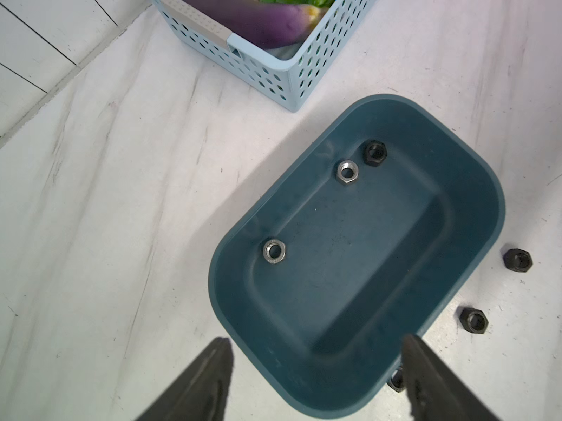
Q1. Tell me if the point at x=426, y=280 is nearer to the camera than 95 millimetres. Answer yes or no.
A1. no

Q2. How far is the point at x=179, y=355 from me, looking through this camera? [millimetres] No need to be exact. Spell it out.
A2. two hundred fifty millimetres

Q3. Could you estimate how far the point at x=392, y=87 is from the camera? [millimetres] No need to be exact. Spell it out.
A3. two hundred sixty-nine millimetres

